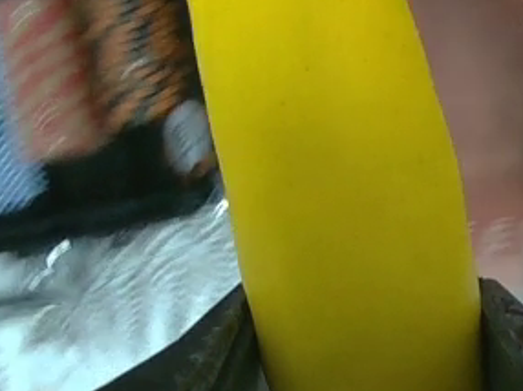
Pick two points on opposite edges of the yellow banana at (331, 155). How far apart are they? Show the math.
Actual size ≈ 3.3 cm
Edge pixels: (223, 178), (447, 132)
Size in the image = sqrt((447 - 223)^2 + (178 - 132)^2) = 229 px
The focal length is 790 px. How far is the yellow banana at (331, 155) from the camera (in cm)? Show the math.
Distance = focal length * actual size / size in the image = 790 * 3.3 / 229 = 11.4 cm
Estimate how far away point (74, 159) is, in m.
0.345
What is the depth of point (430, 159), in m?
0.114
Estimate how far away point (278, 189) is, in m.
0.110
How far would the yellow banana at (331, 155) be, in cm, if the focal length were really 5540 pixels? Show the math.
Distance = focal length * actual size / size in the image = 5540 * 3.3 / 229 = 79.8 cm
